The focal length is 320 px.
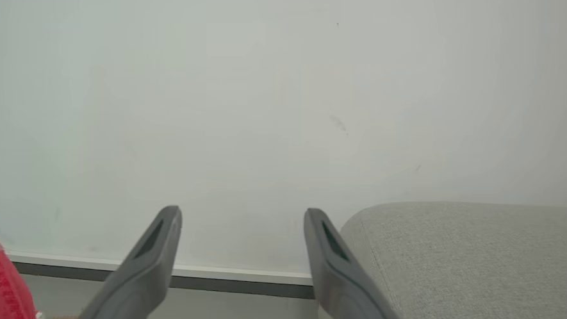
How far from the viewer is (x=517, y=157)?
626 millimetres

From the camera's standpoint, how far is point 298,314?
0.693 m

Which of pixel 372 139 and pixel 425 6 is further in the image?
pixel 372 139

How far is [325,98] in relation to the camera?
23.39 inches

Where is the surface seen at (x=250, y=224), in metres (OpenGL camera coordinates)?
(-0.076, -0.145, -0.680)

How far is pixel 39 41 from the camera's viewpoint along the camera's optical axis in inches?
21.85

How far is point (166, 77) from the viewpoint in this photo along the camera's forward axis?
0.579 metres

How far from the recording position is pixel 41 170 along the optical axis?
25.16 inches

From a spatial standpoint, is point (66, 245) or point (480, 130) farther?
point (66, 245)

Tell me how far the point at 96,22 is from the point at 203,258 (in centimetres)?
53.2

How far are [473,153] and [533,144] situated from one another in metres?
0.105

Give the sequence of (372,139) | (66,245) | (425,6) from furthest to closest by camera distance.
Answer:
1. (66,245)
2. (372,139)
3. (425,6)

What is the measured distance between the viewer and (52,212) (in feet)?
2.204

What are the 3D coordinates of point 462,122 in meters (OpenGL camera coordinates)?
(0.321, 0.065, -0.607)

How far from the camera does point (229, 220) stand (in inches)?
26.71

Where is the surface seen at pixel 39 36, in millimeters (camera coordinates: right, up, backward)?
(-457, 235, -551)

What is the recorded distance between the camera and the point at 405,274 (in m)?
0.353

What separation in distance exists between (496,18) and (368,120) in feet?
0.809

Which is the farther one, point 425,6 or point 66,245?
point 66,245

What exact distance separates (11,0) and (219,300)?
747mm

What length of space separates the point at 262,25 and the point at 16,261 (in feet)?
2.741

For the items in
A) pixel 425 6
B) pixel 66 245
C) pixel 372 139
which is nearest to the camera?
pixel 425 6

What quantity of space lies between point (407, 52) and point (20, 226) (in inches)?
36.87
